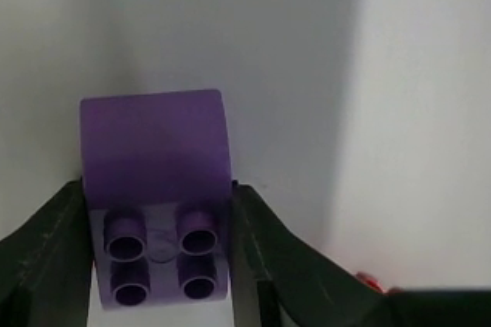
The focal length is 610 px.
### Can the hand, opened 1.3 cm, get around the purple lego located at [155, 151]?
No.

